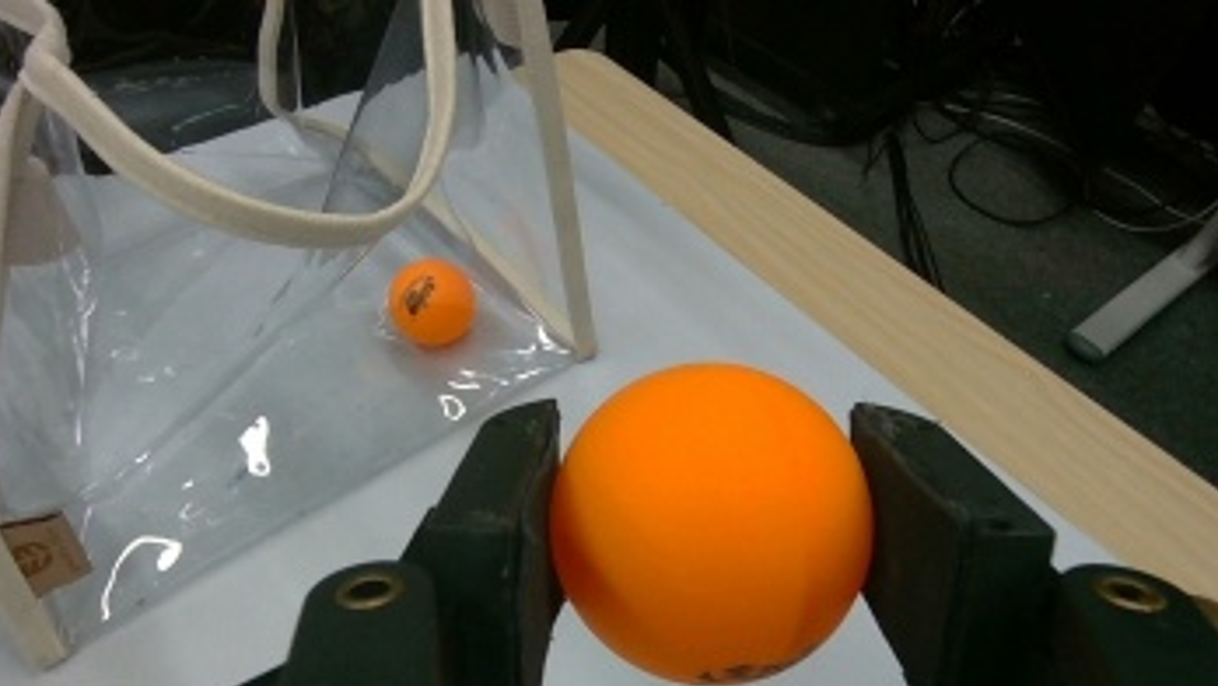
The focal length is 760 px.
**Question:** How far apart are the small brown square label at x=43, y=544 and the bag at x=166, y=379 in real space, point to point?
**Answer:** 11.2 cm or so.

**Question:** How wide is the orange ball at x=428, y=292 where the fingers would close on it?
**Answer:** I'd put it at 3.7 cm.

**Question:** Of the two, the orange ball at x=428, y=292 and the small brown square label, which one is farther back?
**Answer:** The orange ball is the more distant one.

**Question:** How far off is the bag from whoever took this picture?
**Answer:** Looks like 34.5 cm.

